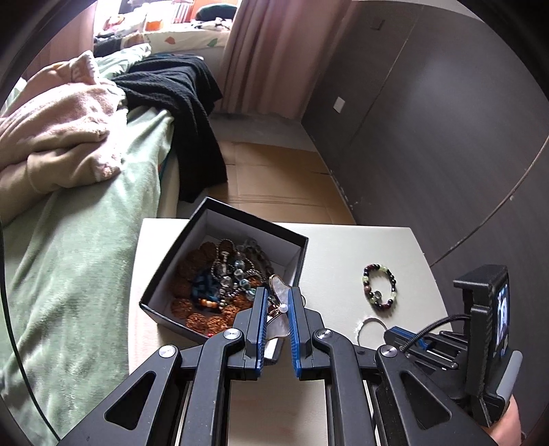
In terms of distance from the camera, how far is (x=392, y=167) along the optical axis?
0.758m

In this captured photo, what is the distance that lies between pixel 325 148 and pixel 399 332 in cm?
124.1

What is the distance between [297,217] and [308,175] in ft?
1.100

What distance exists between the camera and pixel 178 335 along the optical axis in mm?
163

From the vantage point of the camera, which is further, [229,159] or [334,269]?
[229,159]

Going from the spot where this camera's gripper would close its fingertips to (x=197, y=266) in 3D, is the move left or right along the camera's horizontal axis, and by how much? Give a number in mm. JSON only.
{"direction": "left", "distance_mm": 72}

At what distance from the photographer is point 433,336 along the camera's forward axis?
0.170 m

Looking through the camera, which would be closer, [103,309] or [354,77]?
[103,309]

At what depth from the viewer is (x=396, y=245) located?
12.29 inches

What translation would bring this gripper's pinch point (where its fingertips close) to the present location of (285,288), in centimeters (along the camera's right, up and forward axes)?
(0.6, 0.2, 0.5)

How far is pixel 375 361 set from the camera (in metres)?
0.065

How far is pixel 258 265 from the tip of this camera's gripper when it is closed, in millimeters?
91

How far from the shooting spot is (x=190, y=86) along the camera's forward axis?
51.8 cm

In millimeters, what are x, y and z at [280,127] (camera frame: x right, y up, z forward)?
(29, 811, 1387)

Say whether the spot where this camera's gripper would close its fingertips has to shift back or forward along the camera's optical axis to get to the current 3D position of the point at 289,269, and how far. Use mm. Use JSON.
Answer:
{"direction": "forward", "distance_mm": 73}

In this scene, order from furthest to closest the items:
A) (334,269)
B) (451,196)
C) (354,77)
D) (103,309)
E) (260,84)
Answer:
(260,84) → (354,77) → (451,196) → (334,269) → (103,309)

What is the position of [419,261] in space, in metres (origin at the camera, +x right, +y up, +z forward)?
(0.249, -0.041, 0.305)

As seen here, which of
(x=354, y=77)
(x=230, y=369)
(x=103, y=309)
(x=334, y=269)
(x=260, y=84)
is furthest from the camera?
(x=260, y=84)

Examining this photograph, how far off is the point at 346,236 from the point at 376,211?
2.226 feet

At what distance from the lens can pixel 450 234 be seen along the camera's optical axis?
0.521 meters

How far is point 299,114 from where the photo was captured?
4.686 ft

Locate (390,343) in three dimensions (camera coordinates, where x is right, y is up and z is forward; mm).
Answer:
(134, -124, 200)

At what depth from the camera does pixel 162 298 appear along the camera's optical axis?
0.147m

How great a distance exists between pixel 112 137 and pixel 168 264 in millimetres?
297

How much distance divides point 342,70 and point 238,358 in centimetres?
146.0

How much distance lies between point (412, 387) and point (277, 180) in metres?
1.035

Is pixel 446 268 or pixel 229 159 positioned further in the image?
pixel 229 159
